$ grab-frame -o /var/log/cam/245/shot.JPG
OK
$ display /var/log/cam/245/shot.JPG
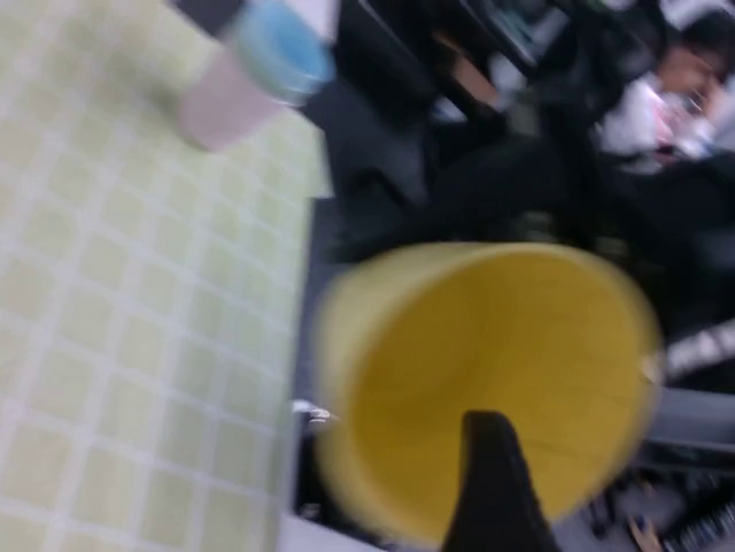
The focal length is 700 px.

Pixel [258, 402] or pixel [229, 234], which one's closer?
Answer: Pixel [258, 402]
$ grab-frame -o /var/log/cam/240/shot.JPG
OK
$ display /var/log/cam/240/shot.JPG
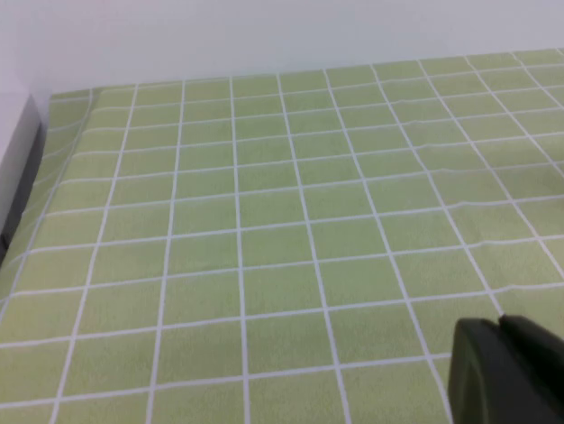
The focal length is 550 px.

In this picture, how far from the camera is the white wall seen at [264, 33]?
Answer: 496 millimeters
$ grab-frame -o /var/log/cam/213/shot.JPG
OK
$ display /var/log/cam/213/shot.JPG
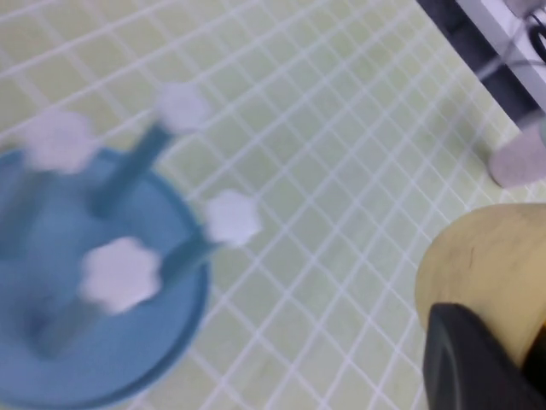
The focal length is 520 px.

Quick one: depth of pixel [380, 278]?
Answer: 444 millimeters
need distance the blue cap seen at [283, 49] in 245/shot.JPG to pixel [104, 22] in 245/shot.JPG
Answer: 182 millimeters
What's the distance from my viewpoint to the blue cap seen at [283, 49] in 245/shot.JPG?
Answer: 474 millimeters
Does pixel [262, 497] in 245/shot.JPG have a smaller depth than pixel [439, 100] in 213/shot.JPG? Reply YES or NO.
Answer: YES
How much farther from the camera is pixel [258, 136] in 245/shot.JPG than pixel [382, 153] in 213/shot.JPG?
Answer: 118 millimeters
